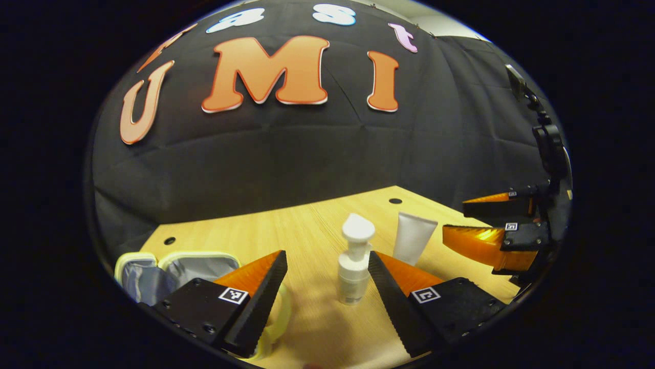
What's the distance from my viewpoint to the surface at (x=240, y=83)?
34.0 cm.
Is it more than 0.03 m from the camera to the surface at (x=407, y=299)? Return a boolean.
True
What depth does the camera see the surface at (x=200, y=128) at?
It's about 35.0 cm away.
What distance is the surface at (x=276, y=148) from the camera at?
The surface at (x=276, y=148) sits about 48.7 cm away.
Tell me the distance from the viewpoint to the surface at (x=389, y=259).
I'd say 12.1 cm.
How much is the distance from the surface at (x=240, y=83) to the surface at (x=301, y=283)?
About 61.5 cm, straight-line.
